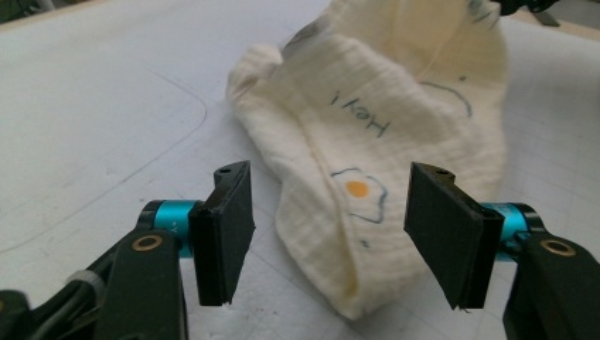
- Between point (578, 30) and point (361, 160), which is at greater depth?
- point (578, 30)
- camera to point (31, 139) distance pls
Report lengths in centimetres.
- 18.2cm
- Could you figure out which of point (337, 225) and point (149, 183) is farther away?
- point (149, 183)
